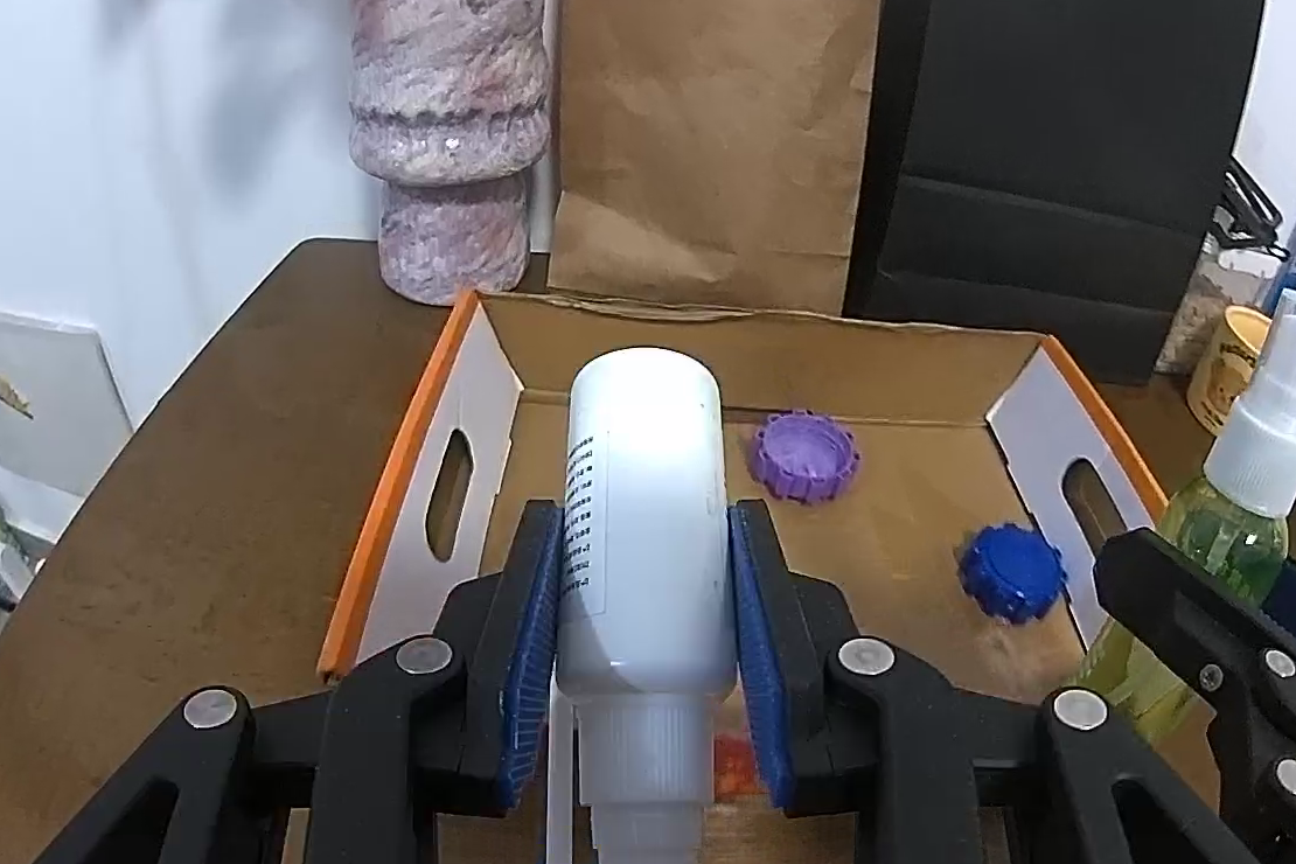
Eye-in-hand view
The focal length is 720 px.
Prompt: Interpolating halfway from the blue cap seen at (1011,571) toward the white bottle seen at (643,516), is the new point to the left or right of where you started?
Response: Left

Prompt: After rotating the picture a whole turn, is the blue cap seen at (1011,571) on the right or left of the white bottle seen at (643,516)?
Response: Right

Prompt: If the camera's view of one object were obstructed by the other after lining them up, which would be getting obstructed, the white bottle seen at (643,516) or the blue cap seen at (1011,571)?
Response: The blue cap

